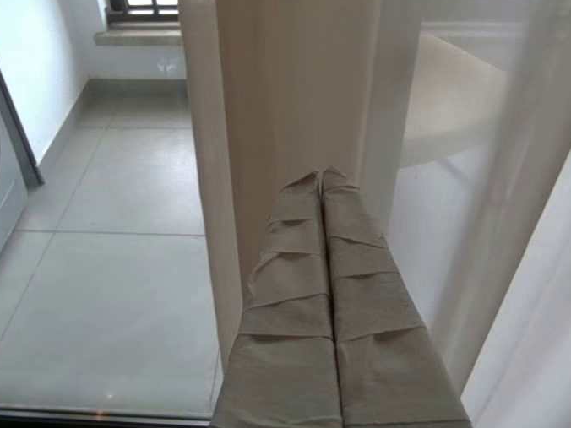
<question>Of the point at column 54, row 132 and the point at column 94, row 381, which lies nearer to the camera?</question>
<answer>point at column 94, row 381</answer>
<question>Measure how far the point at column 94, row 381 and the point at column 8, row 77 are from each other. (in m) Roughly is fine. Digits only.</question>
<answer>1.0</answer>
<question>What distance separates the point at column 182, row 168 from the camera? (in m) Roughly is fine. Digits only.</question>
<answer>1.9</answer>
